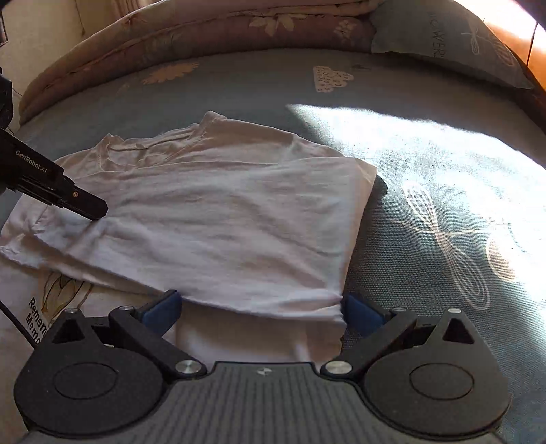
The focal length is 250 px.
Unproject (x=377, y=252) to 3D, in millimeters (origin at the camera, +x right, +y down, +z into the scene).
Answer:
(79, 12, 165)

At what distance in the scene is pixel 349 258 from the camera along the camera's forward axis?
0.500 ft

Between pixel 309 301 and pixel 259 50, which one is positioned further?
pixel 259 50

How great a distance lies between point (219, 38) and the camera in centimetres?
52.3

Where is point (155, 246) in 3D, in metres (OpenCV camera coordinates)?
(-0.083, 0.009, 0.183)

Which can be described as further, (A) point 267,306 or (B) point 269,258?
(B) point 269,258

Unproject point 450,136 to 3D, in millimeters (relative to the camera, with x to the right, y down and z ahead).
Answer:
(237, -125, 240)

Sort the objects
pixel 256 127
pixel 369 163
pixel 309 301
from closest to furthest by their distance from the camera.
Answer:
pixel 309 301 < pixel 369 163 < pixel 256 127

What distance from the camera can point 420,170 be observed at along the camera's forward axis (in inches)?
8.23

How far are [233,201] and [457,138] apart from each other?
0.951 ft

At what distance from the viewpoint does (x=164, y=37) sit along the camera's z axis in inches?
20.94

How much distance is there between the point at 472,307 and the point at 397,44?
0.509 metres

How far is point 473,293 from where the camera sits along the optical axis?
133mm

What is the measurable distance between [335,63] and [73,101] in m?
0.835

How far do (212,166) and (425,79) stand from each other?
0.452m

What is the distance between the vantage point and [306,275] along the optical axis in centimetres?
15.0

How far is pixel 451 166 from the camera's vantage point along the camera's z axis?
0.690 ft

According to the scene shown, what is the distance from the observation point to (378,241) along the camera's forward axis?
0.170 meters

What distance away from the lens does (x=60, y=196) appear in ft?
0.523

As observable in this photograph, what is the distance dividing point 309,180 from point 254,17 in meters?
0.601

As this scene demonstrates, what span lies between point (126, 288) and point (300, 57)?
0.532 m

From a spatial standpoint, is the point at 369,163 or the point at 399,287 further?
the point at 369,163

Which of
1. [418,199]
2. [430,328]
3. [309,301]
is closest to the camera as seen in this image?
[430,328]
